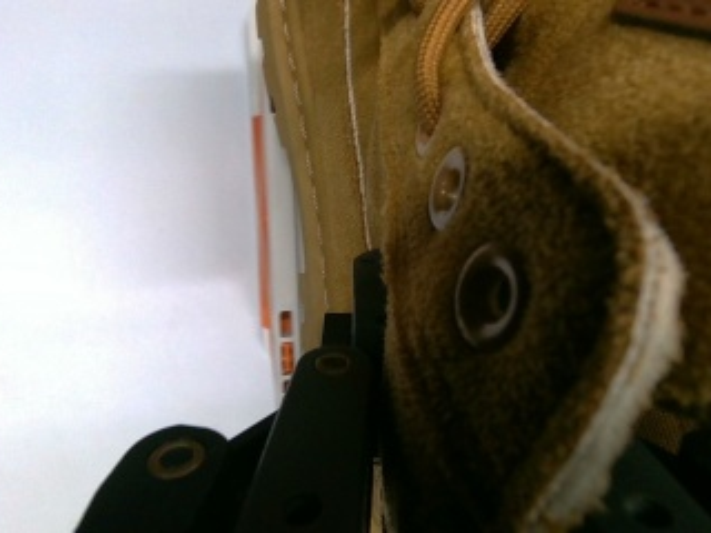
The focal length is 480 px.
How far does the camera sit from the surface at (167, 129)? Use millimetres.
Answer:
Roughly 329 millimetres
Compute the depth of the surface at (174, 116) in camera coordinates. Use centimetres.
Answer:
Roughly 32.9 centimetres
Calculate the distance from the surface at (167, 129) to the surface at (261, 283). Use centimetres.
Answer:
Roughly 12.2 centimetres
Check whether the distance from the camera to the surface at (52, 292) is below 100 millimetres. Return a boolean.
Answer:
False
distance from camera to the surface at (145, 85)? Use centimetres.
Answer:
Roughly 32.4 centimetres
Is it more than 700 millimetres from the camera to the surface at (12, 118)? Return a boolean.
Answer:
False
